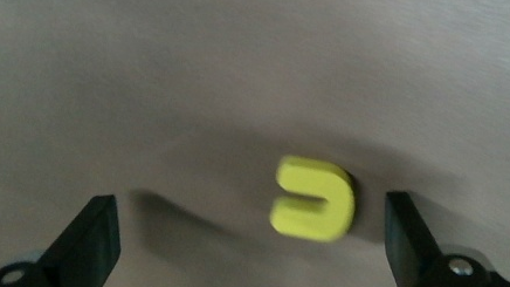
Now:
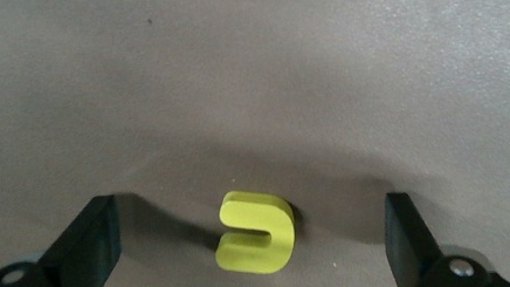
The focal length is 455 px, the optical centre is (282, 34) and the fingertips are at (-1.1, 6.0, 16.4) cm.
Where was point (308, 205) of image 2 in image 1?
[360, 178]
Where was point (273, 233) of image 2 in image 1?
[330, 200]
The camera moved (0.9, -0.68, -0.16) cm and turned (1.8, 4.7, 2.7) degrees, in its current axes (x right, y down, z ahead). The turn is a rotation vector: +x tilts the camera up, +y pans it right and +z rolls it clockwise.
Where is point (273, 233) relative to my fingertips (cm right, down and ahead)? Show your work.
Same point in image 1: (330, 200)
Lens distortion: small
Without the rotation = (330, 200) rotated by (-1.8, -4.7, -2.7) degrees = (301, 214)
Disparity in x = 301 − 273 = 28 px
Pixels from centre = 301 − 282 = 19 px
Depth = (focal length × move right − pixels from centre × move ahead) / disparity = (455 × 0.9 − 19 × (-0.16)) / 28 = (409.5 − (-3.04)) / 28 = 412.54 / 28 = 14.7 cm
Right of the camera = (x − centre x) × depth / focal length = (273 − 282) × 14.7 / 455 = -0.3 cm
Down from the camera = (y − centre y) × depth / focal length = (233 − 34) × 14.7 / 455 = 6.4 cm
From the fingertips = (right, down, depth) − fingertips = (-0.3, 6.4, 14.7) − (-1.1, 6.0, 16.4) = (0.8, 0.4, -1.7) cm
Between the fingers? yes
